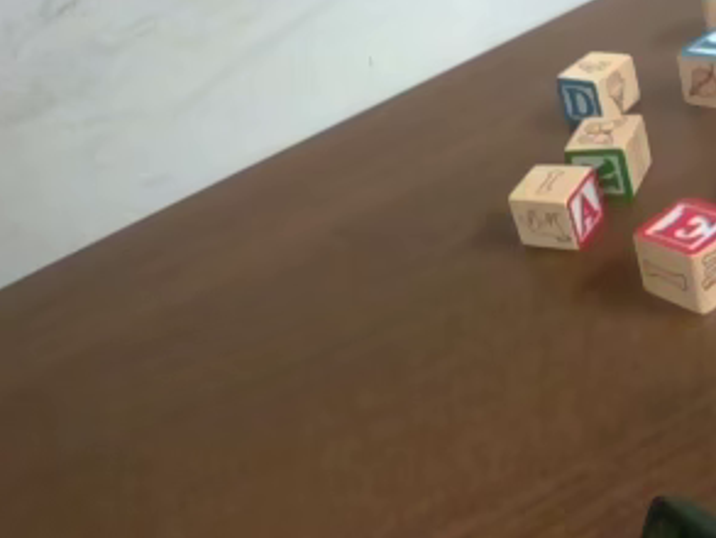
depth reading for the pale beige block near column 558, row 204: 371mm.
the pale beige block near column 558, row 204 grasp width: 43mm.
